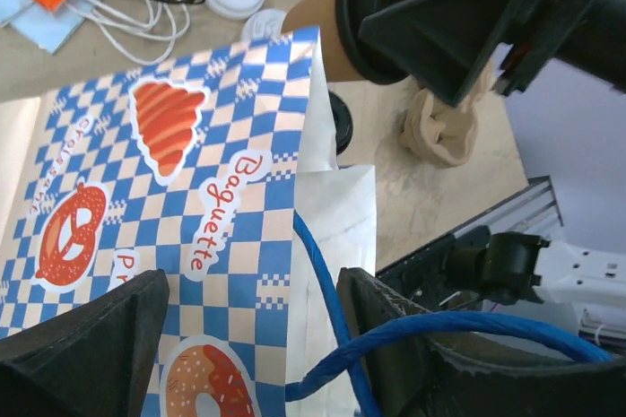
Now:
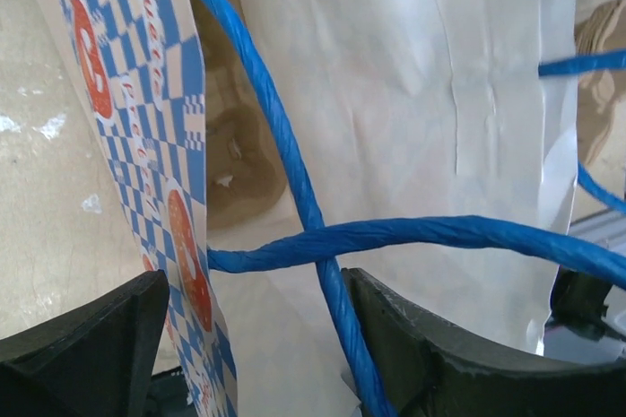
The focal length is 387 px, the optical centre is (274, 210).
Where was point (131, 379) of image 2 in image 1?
on the gripper
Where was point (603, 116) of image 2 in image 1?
[467, 113]
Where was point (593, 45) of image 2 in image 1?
hidden
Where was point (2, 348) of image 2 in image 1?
on the gripper
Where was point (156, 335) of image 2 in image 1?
on the gripper
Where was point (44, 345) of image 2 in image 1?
on the gripper
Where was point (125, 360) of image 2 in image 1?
on the gripper
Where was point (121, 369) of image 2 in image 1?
on the gripper
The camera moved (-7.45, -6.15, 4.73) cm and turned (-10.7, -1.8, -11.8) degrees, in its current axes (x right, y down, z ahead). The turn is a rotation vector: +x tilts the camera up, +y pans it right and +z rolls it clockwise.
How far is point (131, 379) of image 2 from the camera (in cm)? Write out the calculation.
Same point in image 1: it moves with the camera, so can't triangulate
Depth: about 11.0 cm
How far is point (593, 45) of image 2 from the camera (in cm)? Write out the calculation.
Same point in image 1: hidden, so can't triangulate
Depth: about 44.4 cm
